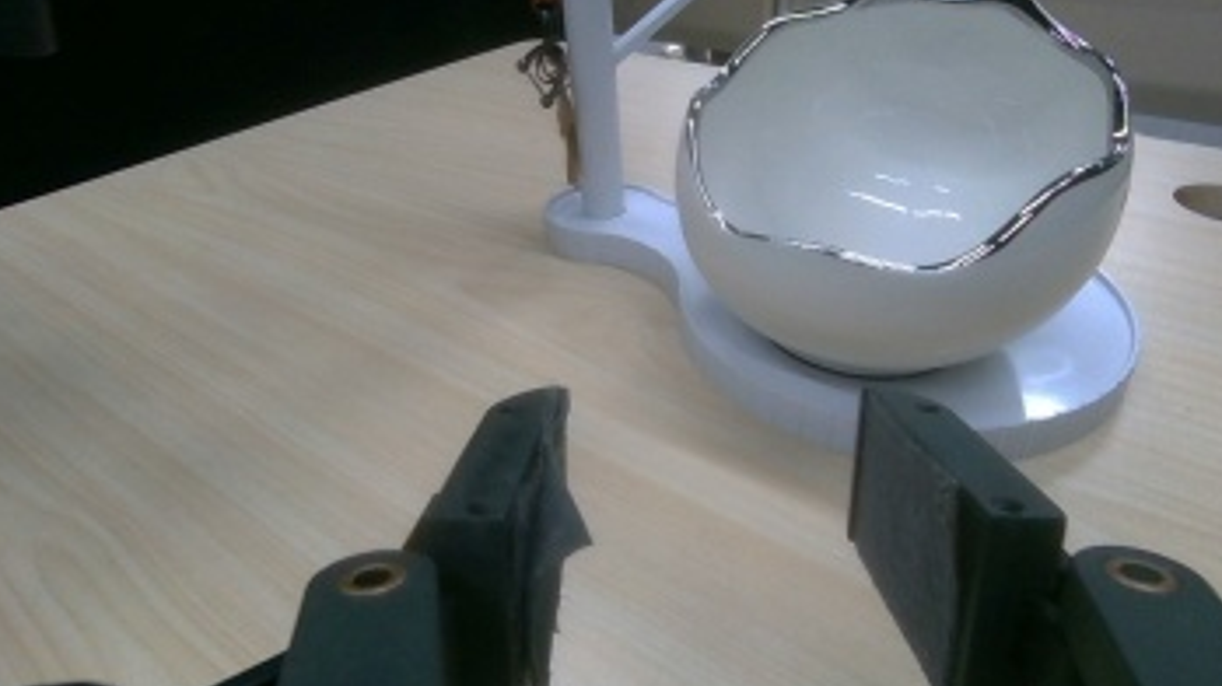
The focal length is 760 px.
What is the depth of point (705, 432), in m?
0.25
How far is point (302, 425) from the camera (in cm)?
26.0
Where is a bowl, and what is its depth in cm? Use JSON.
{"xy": [905, 159], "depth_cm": 27.3}
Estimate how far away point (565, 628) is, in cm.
19.5
